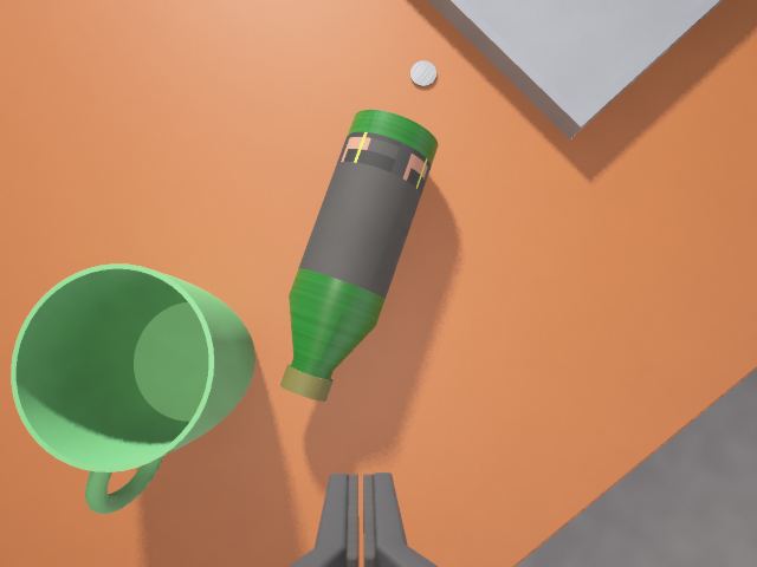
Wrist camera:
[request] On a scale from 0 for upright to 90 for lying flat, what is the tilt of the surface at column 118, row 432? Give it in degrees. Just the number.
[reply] 4
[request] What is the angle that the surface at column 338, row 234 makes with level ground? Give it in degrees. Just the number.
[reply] 16
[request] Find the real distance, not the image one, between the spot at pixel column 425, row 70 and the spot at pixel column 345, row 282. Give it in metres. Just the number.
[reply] 0.18
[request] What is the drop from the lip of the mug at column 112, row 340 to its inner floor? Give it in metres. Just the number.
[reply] 0.10
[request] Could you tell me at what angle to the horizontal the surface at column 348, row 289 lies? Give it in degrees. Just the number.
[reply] 17
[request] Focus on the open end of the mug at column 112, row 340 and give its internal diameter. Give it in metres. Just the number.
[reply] 0.09
